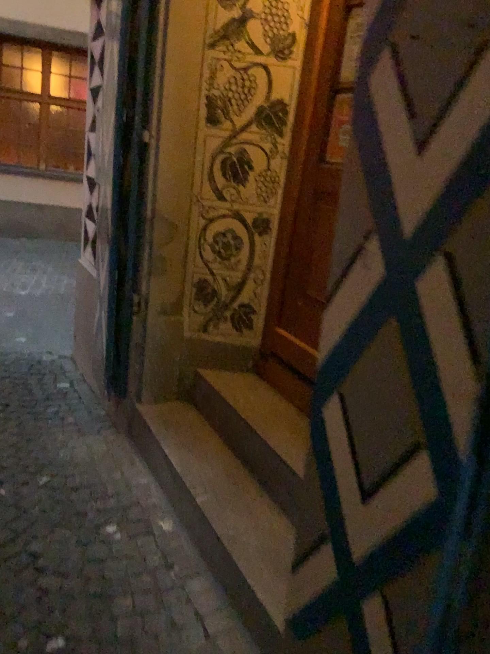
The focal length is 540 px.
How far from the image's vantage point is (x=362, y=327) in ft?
3.16

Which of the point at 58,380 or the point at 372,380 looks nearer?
the point at 372,380

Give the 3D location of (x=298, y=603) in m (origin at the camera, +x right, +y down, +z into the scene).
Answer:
(0.15, 0.76, 1.46)

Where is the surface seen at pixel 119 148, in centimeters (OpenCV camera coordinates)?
(-58, -81, 256)

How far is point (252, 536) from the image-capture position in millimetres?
1814

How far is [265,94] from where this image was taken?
2.38m

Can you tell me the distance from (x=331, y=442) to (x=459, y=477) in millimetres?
278

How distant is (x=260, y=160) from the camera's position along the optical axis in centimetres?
246

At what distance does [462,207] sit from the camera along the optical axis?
77cm

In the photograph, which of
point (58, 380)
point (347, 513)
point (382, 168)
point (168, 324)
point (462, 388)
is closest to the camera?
point (462, 388)

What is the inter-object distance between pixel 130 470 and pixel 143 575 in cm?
65

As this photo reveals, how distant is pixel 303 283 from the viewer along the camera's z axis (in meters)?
2.38

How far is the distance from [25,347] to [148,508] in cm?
235

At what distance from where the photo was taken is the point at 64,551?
6.33 ft

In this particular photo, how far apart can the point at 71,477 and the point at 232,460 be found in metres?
0.72

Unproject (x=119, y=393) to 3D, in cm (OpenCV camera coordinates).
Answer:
(-61, 36, 268)

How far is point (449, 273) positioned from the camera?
80 centimetres

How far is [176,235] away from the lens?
2580 millimetres

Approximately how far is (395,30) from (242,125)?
1647mm

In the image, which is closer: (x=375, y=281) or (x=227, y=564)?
(x=375, y=281)

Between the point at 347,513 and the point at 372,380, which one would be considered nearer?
the point at 372,380

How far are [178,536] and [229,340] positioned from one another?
3.23ft

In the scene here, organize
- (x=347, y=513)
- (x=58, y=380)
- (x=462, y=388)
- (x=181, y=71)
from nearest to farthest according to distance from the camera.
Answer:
(x=462, y=388) < (x=347, y=513) < (x=181, y=71) < (x=58, y=380)
